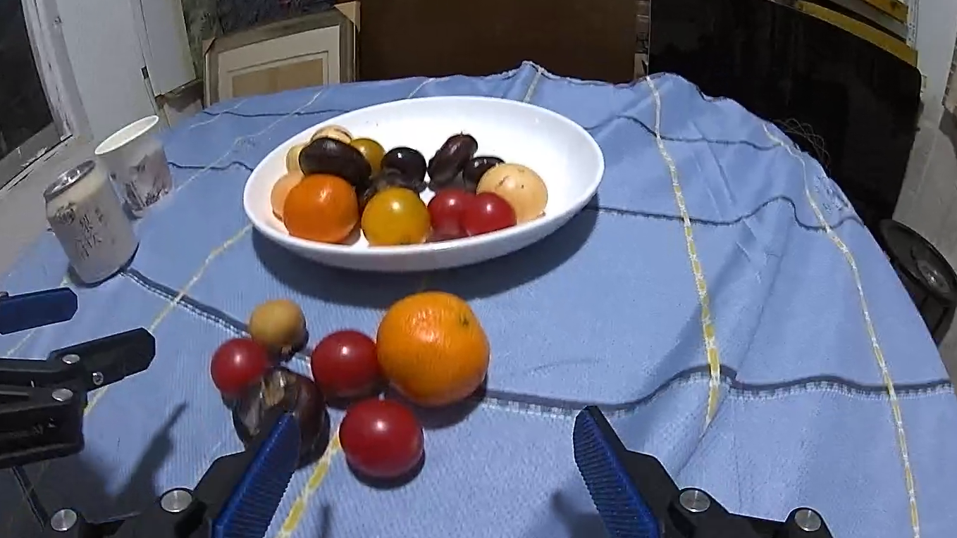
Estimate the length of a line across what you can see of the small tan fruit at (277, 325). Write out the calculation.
Actual size ≈ 3.0 cm
Edge pixels: (266, 301), (291, 356)
Size in the image = sqrt((291 - 266)^2 + (356 - 301)^2) = 60 px
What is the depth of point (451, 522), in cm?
14.4
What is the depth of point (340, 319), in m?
0.227
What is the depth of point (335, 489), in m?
0.157
